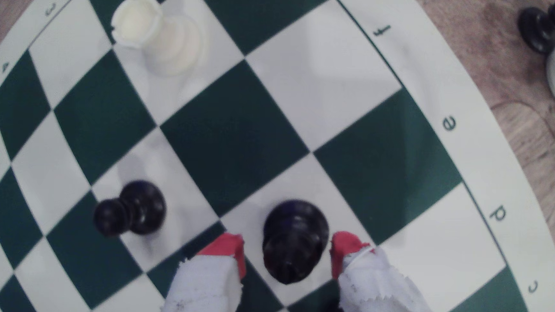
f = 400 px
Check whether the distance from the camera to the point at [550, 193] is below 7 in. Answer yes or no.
Yes.

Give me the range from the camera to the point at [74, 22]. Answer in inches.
Approx. 5.3 in.

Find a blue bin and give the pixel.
Not found.

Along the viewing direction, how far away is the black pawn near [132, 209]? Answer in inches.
Approx. 4.7 in.

